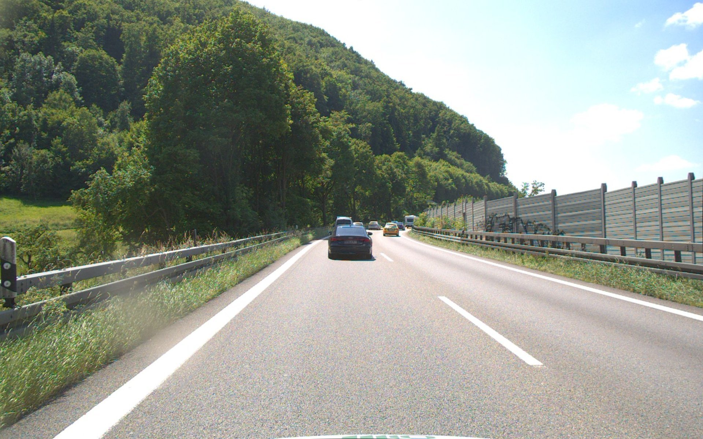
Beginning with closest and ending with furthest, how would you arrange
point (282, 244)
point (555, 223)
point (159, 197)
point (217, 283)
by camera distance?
point (217, 283)
point (282, 244)
point (555, 223)
point (159, 197)

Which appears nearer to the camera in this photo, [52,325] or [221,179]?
[52,325]

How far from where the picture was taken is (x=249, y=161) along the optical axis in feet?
189

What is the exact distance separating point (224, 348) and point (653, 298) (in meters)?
9.62

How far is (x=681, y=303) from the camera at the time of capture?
38.2 ft

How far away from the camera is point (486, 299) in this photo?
1197 centimetres

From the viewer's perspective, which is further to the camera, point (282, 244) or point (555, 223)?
point (555, 223)

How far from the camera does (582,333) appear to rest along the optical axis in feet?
27.4

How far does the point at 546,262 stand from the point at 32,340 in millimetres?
18227

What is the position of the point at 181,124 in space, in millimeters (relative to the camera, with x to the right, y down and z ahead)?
(-12064, -5991, 40600)

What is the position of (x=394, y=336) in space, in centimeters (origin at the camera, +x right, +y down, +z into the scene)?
(50, 154, 794)

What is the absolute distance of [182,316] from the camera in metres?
9.19

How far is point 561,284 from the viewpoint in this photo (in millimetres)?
15434

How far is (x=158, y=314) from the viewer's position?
26.7 feet

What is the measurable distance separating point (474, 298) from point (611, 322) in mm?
3226

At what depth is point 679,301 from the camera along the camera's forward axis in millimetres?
12061

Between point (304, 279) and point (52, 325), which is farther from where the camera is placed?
point (304, 279)

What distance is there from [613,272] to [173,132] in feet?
109

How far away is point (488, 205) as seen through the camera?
128 feet

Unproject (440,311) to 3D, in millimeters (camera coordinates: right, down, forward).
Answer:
(1455, 1598, 10378)

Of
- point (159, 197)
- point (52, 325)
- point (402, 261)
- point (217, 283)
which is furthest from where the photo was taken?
point (159, 197)

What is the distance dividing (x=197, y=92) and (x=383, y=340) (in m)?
37.9

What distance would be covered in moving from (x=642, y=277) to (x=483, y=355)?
8.85 m
